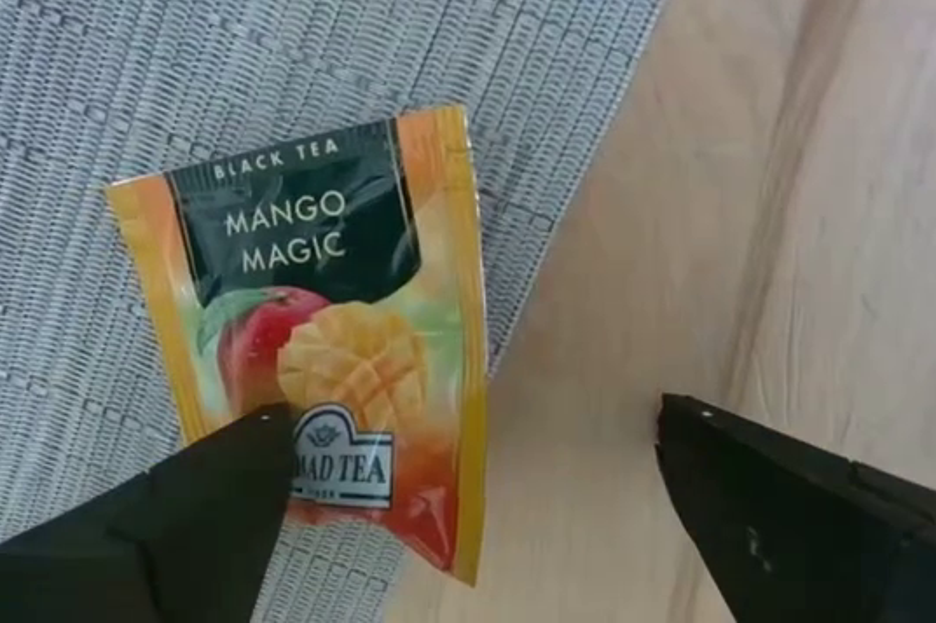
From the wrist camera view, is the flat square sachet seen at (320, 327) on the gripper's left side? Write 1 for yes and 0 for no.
1
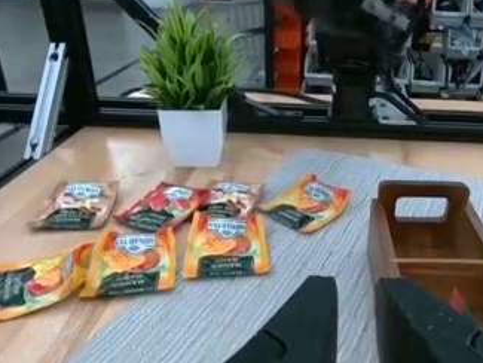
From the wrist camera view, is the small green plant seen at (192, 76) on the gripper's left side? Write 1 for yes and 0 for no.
1
